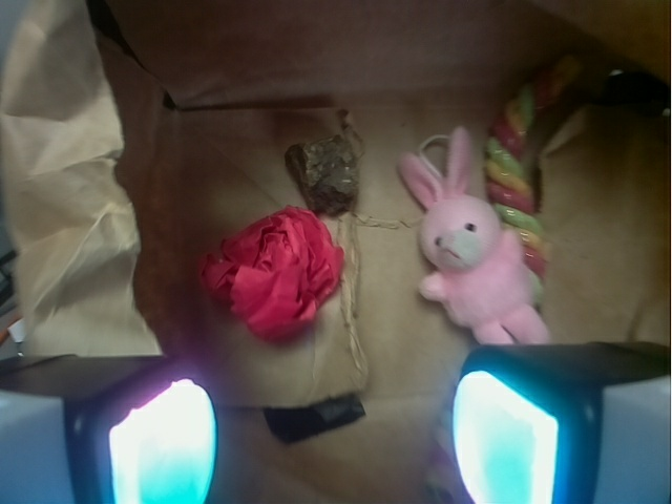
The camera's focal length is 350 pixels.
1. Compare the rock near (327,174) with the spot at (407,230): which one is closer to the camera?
The rock near (327,174)
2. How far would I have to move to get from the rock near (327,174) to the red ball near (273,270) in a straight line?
Approx. 49 millimeters
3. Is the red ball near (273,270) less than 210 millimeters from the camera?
Yes
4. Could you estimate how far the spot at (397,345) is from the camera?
Approx. 169 millimeters
